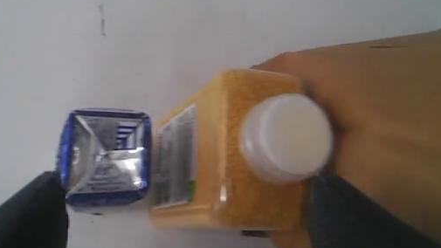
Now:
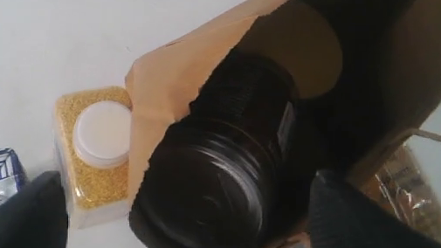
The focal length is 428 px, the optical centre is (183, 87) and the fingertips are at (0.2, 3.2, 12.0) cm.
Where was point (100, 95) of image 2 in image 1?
[274, 84]
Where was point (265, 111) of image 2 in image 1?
out of view
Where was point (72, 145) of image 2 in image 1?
[236, 138]
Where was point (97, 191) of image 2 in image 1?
[240, 205]
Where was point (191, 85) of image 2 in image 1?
out of view
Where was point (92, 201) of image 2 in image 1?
[231, 215]
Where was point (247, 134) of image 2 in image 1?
out of view
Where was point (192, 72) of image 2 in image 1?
out of view
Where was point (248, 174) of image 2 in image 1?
out of view
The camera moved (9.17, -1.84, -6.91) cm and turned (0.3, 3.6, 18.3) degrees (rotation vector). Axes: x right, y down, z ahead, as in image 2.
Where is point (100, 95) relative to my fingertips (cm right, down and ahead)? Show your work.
Match in image 1: (274, 84)
Lens distortion: small
Corrected for the turn = (274, 84) rotated by (-0.3, -3.6, -18.3) degrees = (242, 62)
Disparity in x = 242 − 100 = 142 px
Pixels from centre = 242 − 183 = 59 px
Depth = (focal length × move right − pixels from centre × move ahead) ÷ disparity = (428 × 9.17 − 59 × (-6.91)) ÷ 142 = (3924.76 − (-407.69)) ÷ 142 = 4332.45 ÷ 142 = 30.5 cm
Right of the camera = (x − centre x) × depth ÷ focal length = (100 − 183) × 30.5 ÷ 428 = -5.9 cm
Down from the camera = (y − centre y) × depth ÷ focal length = (95 − 87) × 30.5 ÷ 428 = 0.6 cm
From the fingertips = (right, down, depth) − fingertips = (-5.9, 0.6, 30.5) − (0.2, 3.2, 12.0) = (-6.1, -2.6, 18.5) cm
Would the fingertips close on that exact spot? no
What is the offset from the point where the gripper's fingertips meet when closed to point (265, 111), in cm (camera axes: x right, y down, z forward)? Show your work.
Match in image 1: out of view, so can't triangulate
Estimated depth ≈ 24.9 cm
Right of the camera = (x − centre x) × depth ÷ focal length = (265 − 183) × 24.9 ÷ 428 = 4.8 cm
Down from the camera = (y − centre y) × depth ÷ focal length = (111 − 87) × 24.9 ÷ 428 = 1.4 cm
From the fingertips = (right, down, depth) − fingertips = (4.8, 1.4, 24.9) − (0.2, 3.2, 12.0) = (4.6, -1.8, 12.9) cm
Would the fingertips close on that exact spot? no
